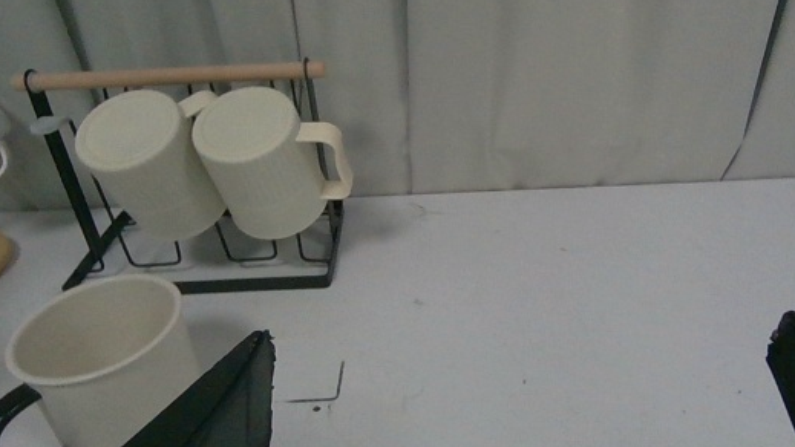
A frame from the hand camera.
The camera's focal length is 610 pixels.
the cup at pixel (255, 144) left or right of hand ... Left
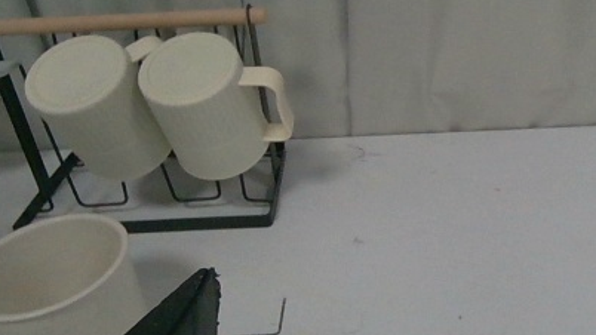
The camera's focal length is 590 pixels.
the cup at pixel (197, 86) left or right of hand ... Left
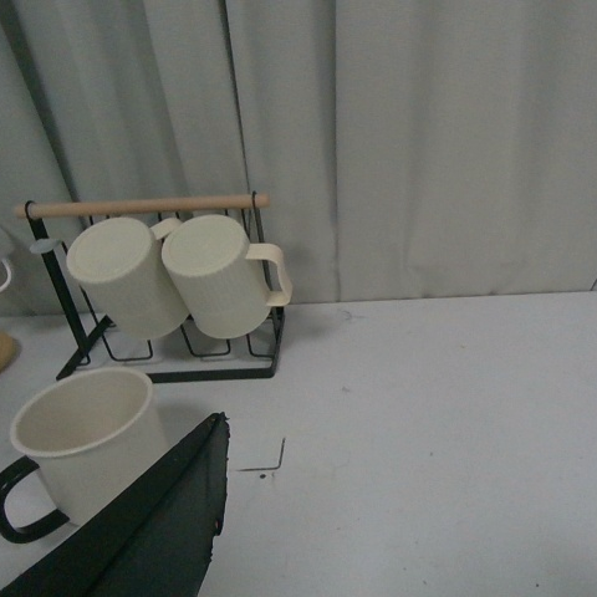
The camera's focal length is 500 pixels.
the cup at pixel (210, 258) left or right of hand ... Left
